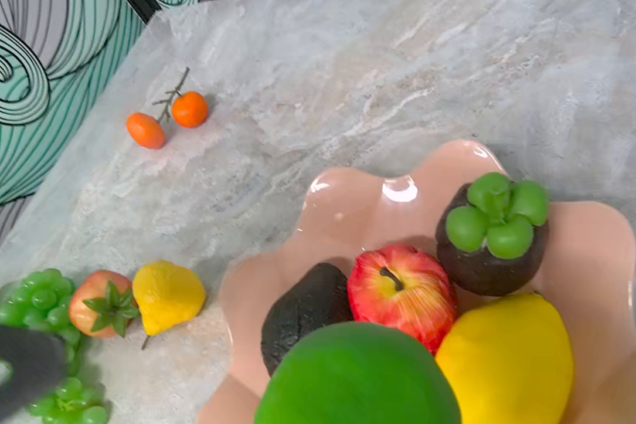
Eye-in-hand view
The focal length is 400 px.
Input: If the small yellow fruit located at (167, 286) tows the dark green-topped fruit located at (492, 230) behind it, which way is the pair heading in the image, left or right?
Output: Left
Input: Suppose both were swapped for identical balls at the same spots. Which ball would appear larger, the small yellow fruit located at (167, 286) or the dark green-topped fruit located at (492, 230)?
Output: The dark green-topped fruit
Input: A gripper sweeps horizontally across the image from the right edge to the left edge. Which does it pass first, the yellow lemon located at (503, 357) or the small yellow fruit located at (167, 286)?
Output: The yellow lemon
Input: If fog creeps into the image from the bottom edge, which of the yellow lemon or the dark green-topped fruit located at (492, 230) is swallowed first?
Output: The yellow lemon
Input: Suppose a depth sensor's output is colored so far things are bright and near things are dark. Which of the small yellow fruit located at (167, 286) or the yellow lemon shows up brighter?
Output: The small yellow fruit
